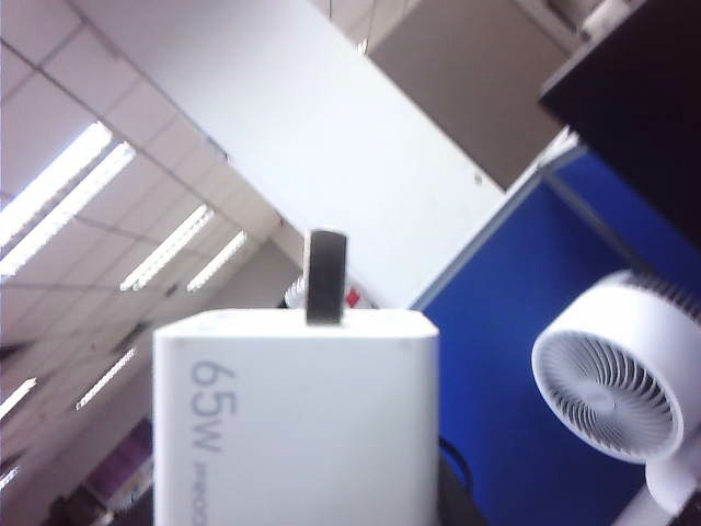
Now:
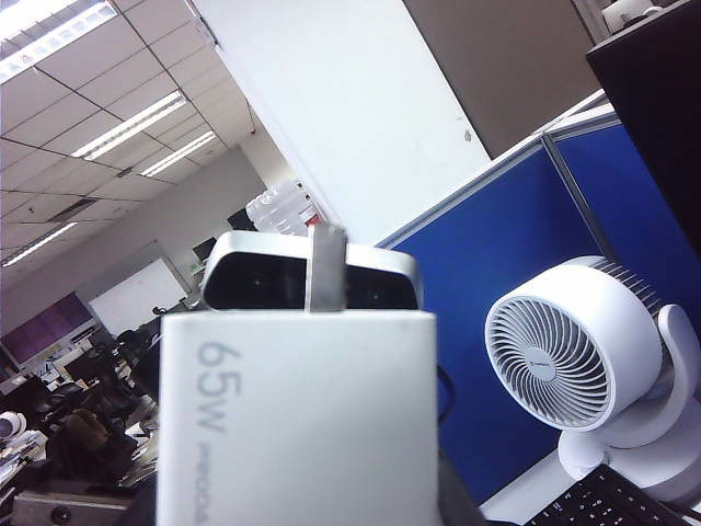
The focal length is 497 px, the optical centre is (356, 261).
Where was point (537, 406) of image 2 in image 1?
[608, 443]
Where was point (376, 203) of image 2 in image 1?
[409, 261]
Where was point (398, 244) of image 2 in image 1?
[428, 304]
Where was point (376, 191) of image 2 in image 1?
[406, 250]
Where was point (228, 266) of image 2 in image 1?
moved
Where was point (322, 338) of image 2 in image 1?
moved
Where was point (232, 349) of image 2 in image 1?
moved
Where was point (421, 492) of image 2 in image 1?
moved
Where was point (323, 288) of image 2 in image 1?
moved
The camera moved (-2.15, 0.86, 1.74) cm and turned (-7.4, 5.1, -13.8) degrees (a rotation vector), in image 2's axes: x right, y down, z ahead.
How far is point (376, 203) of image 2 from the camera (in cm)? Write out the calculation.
Match in image 1: (409, 261)
Lens distortion: small
Corrected for the turn = (409, 261) rotated by (7.4, -5.1, 13.8) degrees = (371, 205)
Shift in x = 371 − 376 = -5 px, too small to triangulate
Estimated depth ≈ 268.7 cm
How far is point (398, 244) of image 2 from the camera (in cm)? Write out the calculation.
Match in image 1: (428, 304)
Lens distortion: small
Corrected for the turn = (428, 304) rotated by (7.4, -5.1, 13.8) degrees = (379, 251)
Shift in x = 379 − 398 = -19 px
Pixels from centre = 379 − 356 = 23 px
Depth = (focal length × move right − pixels from centre × move ahead) / shift = (497 × (-2.15) − 23 × 1.74) / (-19) = (-1068.55 − 40.02) / (-19) = -1108.57 / (-19) = 58.3 cm
